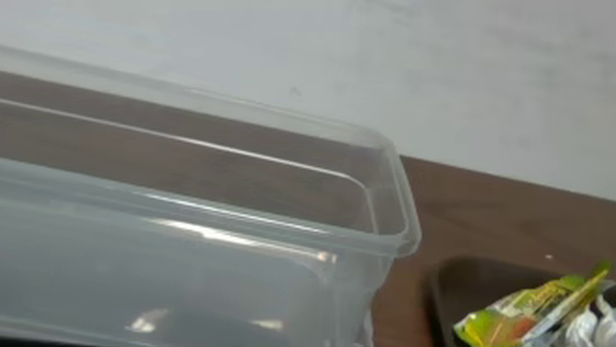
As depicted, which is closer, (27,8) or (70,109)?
(70,109)

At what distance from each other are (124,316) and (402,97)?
393 millimetres

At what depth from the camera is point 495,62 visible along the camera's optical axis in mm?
600

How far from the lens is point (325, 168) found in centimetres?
38.7

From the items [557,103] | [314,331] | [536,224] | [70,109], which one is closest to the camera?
[314,331]

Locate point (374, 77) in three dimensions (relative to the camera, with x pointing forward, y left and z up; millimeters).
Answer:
(605, -64, 93)

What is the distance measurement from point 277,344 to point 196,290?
0.057 metres

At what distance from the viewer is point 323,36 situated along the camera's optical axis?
0.587 metres

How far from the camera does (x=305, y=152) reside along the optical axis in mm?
383

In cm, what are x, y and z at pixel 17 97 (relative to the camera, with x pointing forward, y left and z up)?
(39.6, 19.0, 4.9)

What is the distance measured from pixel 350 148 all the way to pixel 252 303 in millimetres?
122

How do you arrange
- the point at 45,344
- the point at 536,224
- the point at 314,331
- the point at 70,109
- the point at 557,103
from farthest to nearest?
1. the point at 557,103
2. the point at 536,224
3. the point at 70,109
4. the point at 314,331
5. the point at 45,344

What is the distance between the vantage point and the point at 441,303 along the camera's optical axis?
40.3cm

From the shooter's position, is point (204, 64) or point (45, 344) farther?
point (204, 64)

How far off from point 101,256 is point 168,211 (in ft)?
0.148

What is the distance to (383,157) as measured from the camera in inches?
14.28

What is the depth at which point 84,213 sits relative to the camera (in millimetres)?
269

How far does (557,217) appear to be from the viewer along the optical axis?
59.3cm

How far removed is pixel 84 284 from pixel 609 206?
559mm

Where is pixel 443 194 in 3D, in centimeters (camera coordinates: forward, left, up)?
(57.8, -12.8, -2.1)

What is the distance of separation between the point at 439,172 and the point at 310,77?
0.530 ft

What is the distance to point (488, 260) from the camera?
1.493 ft

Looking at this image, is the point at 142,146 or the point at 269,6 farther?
the point at 269,6
